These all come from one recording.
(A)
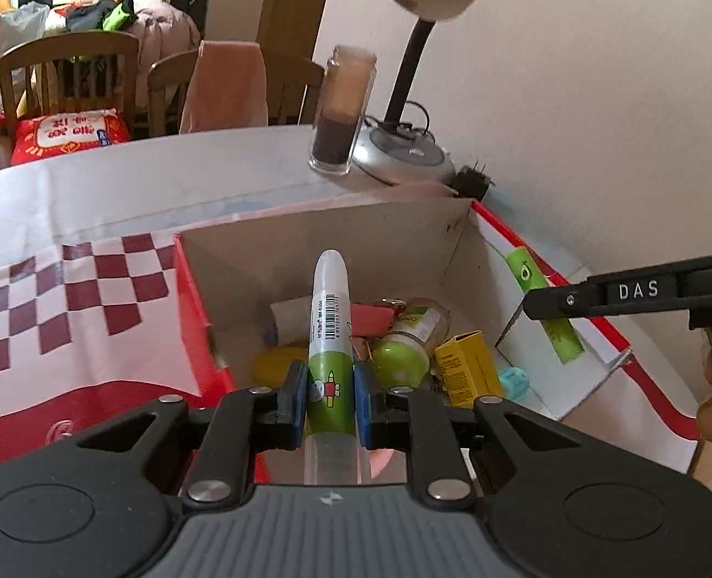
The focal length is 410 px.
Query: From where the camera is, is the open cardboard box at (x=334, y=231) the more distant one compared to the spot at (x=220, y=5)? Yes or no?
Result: no
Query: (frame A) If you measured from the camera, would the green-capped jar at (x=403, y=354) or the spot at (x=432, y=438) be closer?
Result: spot at (x=432, y=438)
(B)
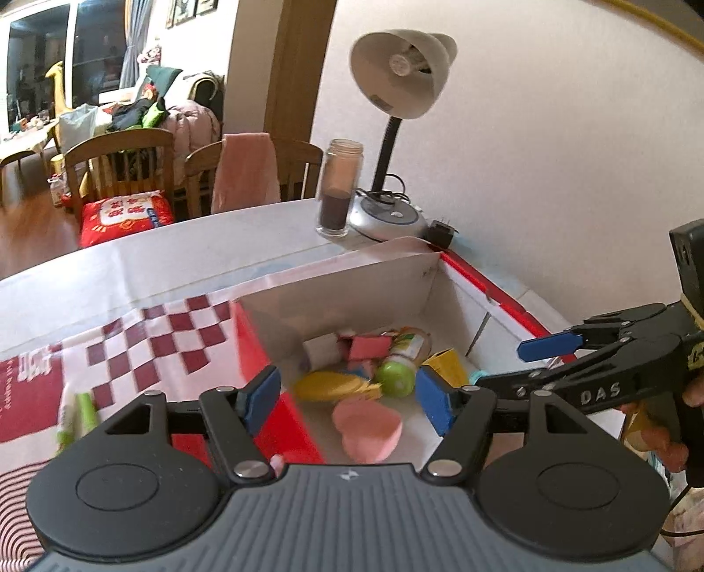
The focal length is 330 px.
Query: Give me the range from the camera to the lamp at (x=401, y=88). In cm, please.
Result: 40.7
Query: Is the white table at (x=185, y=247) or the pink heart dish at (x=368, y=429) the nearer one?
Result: pink heart dish
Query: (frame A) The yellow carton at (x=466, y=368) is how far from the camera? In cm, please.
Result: 29.5
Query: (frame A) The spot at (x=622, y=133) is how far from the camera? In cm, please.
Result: 51.1
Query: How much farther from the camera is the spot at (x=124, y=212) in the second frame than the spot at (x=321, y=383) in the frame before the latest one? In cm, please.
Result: 72.7
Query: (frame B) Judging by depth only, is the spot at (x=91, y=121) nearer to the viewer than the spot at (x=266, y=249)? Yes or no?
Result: no
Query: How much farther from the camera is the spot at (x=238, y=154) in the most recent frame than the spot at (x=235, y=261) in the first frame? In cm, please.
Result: 59.6
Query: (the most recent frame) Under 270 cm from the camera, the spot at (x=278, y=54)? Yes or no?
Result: yes
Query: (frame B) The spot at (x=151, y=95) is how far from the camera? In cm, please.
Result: 206.6
